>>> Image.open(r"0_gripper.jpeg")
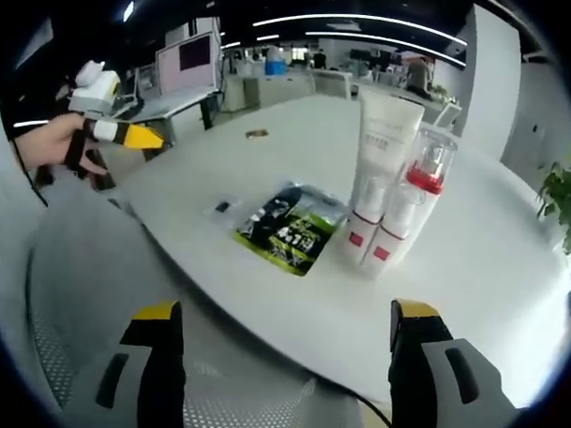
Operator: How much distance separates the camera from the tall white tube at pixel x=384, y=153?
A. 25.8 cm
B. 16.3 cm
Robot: B. 16.3 cm
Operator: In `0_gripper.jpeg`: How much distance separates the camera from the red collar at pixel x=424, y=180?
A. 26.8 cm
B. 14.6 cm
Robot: B. 14.6 cm
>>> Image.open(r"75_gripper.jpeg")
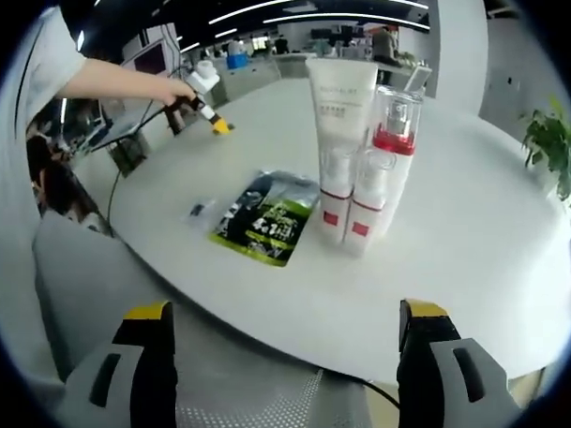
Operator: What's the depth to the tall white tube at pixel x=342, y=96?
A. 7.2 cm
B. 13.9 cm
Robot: B. 13.9 cm
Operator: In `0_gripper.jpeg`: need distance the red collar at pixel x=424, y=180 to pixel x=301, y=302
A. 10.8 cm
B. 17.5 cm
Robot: B. 17.5 cm
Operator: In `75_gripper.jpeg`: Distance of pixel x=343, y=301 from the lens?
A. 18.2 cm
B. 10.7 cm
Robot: A. 18.2 cm
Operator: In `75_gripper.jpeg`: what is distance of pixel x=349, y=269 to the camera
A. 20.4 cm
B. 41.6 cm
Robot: A. 20.4 cm
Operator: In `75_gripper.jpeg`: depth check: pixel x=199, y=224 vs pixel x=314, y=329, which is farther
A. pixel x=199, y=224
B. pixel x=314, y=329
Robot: A. pixel x=199, y=224
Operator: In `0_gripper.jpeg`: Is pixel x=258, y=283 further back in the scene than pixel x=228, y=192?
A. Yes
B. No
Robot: B. No
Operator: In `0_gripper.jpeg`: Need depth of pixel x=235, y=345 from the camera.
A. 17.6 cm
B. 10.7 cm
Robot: A. 17.6 cm
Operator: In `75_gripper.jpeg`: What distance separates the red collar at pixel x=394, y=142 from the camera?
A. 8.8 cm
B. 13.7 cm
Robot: B. 13.7 cm
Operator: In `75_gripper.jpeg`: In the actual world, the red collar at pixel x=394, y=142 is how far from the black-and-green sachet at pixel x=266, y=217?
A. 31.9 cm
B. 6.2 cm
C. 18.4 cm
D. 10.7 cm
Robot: C. 18.4 cm
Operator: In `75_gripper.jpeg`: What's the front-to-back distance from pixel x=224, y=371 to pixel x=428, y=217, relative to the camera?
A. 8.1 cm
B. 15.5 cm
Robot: A. 8.1 cm
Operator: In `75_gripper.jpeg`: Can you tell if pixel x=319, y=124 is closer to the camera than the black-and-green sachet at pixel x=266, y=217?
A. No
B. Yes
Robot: B. Yes
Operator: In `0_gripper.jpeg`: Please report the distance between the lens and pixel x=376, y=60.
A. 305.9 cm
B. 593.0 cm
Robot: A. 305.9 cm
